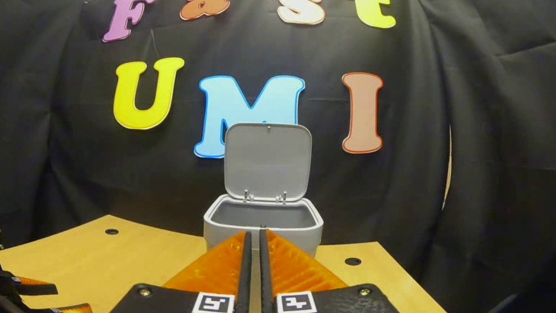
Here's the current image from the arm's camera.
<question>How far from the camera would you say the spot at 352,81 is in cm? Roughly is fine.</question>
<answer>69 centimetres</answer>
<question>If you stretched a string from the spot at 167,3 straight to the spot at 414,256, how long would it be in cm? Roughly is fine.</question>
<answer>163 centimetres</answer>
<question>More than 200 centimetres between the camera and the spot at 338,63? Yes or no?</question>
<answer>No</answer>
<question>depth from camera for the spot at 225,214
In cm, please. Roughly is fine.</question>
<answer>51 centimetres</answer>
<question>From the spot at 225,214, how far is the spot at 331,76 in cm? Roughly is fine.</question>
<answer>57 centimetres</answer>
